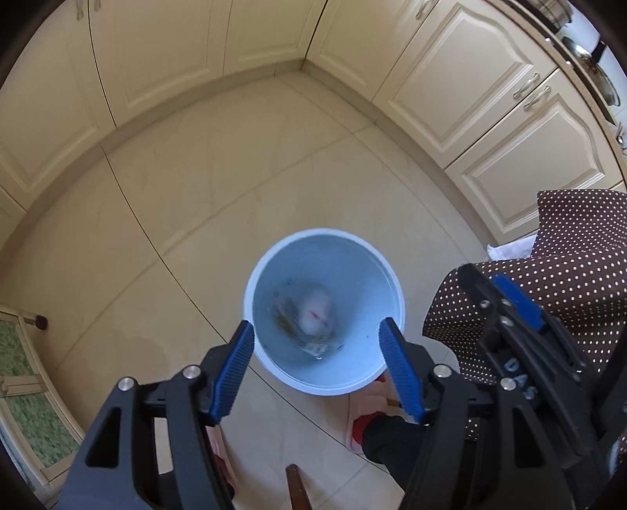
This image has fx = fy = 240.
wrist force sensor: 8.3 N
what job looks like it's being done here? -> probably throwing away kitchen rubbish
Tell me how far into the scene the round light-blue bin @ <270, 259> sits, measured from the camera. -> Somewhere near 32.7 cm.
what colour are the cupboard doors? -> the cupboard doors are cream.
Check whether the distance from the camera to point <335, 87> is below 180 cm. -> Yes
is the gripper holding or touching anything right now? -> doesn't look like it, the jaws are open
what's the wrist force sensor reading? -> 8.3 N
